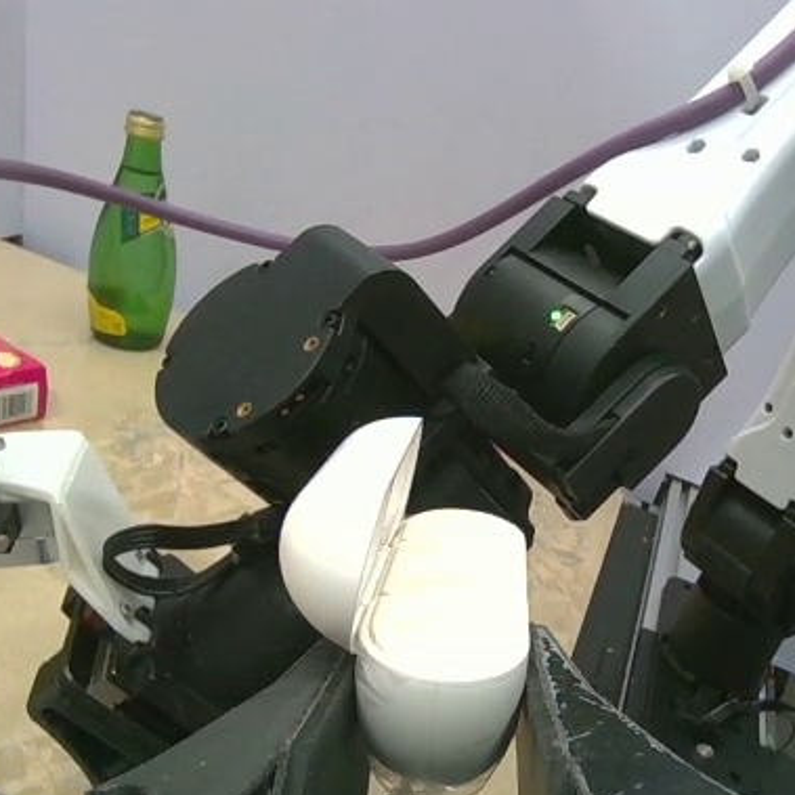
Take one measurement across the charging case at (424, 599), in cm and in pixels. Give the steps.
Physical size ≈ 5.0 cm
Endpoints: (342, 440), (502, 749)
Size in the image = √((502 - 342)² + (749 - 440)²) = 348 px
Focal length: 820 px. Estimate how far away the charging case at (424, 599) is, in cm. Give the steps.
Distance = focal length · physical size / size in the image = 820 · 5.0 / 348 = 11.8 cm
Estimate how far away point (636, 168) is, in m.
0.27
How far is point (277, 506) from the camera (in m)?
0.22
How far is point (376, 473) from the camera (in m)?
0.12
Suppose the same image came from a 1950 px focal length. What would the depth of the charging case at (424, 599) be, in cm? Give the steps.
Distance = focal length · physical size / size in the image = 1950 · 5.0 / 348 = 28.0 cm
